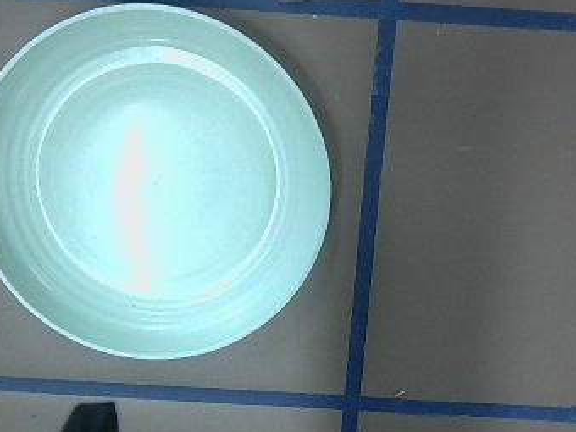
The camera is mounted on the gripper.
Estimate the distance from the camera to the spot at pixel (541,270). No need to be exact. 18in.
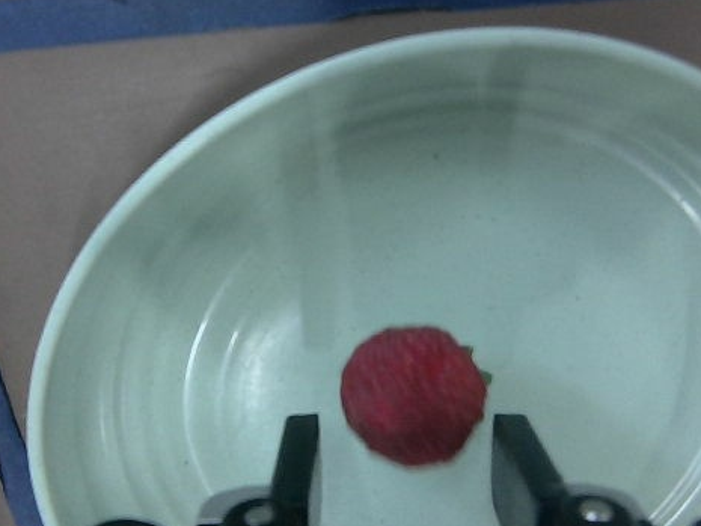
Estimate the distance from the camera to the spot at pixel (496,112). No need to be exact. 6in.
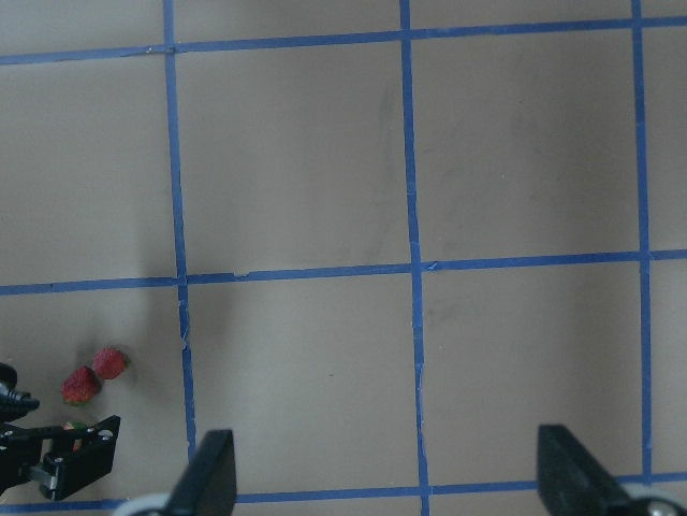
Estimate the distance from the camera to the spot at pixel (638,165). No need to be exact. 20in.
